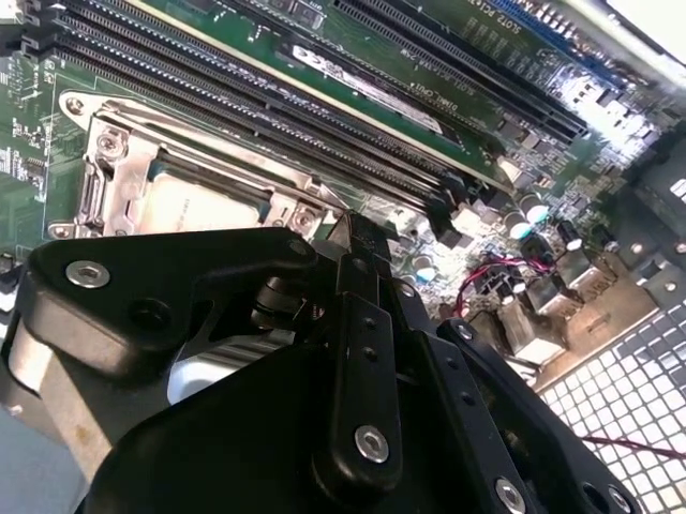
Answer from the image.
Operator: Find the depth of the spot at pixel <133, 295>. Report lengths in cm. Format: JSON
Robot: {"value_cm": 7.1}
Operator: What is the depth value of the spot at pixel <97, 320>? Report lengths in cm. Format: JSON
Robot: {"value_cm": 6.4}
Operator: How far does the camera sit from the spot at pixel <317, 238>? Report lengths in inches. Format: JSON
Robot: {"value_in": 6.7}
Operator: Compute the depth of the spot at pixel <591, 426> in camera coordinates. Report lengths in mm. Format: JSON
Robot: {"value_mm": 167}
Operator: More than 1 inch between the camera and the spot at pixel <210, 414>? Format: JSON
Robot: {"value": true}
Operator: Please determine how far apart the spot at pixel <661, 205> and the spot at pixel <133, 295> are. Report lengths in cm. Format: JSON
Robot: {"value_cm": 17.2}
